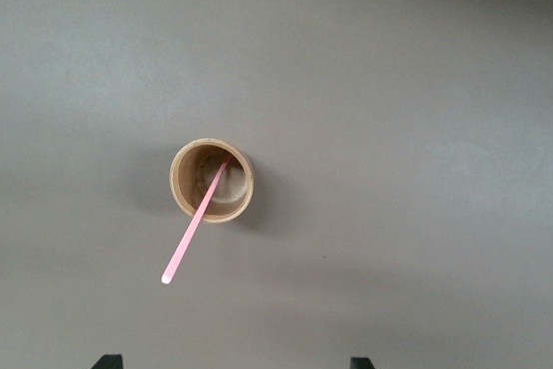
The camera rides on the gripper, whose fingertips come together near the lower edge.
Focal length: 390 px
To be in line with the tan cup, the fingertips should slide 3.0 centimeters left.
The side of the gripper that the pink chopstick is on is the left.
Ignoring sideways offset, the pink chopstick is ahead of the fingertips along the approach axis by 17.1 centimeters.
